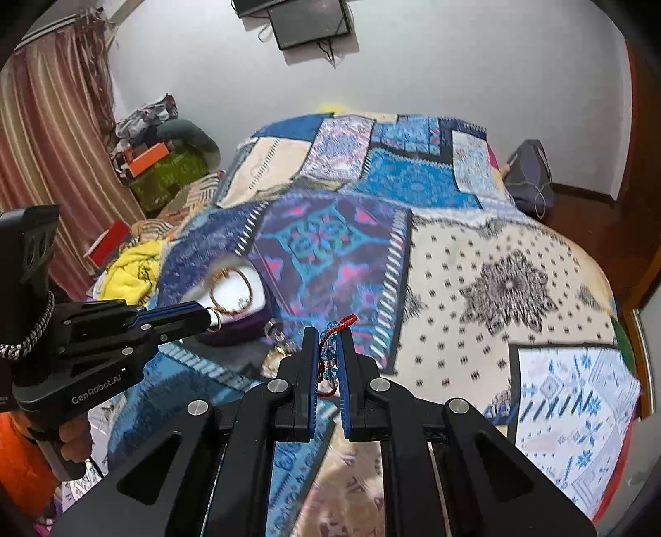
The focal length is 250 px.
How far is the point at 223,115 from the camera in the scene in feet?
4.555

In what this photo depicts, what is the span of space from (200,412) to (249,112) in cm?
173.0

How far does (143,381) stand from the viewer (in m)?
0.210

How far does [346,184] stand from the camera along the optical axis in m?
0.464

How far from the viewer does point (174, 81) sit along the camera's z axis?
1.199 m

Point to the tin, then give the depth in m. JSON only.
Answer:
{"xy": [248, 329], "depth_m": 0.229}

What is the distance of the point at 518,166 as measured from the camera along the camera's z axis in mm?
985

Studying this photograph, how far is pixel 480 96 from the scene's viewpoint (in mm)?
929

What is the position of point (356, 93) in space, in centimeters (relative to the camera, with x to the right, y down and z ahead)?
(19.2, -99.2, 114.7)

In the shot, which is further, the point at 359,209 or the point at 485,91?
the point at 485,91

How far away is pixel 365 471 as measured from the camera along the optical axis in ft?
0.448

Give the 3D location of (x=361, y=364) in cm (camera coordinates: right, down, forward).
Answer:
(1.5, 3.4, 9.1)

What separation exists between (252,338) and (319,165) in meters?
0.504

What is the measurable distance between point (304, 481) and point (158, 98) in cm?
210.4

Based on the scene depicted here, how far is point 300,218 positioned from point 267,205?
0.252 ft

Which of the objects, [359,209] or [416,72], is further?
[416,72]

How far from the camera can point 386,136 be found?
616 mm

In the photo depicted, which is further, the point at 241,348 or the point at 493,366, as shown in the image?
the point at 241,348
